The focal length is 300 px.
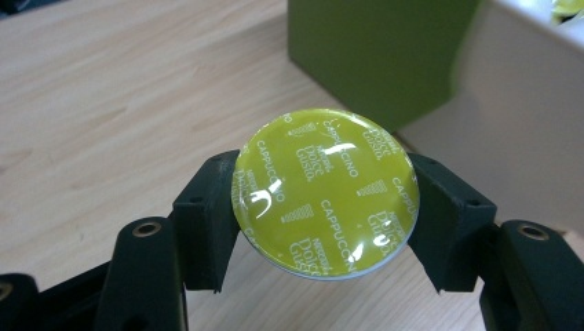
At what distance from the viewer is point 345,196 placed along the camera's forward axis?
88 mm

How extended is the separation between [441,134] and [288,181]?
137 mm

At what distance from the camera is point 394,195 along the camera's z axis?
88 millimetres

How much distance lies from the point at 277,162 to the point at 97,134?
19.8 centimetres

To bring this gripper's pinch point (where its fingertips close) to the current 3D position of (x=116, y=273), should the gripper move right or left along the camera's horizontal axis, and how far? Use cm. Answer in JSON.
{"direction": "left", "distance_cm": 4.3}

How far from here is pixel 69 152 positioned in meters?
0.22

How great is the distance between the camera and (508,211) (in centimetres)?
17.6

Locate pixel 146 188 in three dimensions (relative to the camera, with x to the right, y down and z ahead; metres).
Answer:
(-0.098, 0.016, 0.203)

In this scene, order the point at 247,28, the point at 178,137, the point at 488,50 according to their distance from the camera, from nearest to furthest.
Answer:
the point at 488,50, the point at 178,137, the point at 247,28

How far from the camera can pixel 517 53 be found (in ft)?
0.42

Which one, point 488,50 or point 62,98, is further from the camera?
point 62,98

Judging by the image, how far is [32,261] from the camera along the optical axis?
17.7cm

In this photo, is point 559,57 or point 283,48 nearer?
point 559,57

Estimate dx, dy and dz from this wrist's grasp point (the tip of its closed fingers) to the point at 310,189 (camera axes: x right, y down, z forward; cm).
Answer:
(-0.5, 0.1, -2.3)

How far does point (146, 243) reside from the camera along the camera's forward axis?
6.4 centimetres

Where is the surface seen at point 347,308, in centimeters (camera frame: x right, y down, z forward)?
(3.2, 7.9, 16.5)

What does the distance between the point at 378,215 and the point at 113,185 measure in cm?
18.9

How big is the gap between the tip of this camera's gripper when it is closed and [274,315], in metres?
0.09

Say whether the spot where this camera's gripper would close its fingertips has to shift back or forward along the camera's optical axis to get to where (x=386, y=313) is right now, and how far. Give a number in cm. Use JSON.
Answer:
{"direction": "forward", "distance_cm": 5.1}

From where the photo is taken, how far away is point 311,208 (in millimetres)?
87

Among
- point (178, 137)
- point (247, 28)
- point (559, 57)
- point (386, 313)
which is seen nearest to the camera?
point (559, 57)

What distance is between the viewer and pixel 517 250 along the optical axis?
60 millimetres

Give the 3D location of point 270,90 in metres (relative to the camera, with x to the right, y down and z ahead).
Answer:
(-0.017, -0.063, 0.254)

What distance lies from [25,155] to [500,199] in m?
0.32

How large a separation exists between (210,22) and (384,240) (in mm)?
299

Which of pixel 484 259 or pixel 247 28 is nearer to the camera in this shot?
pixel 484 259

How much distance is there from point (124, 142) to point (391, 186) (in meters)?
0.21
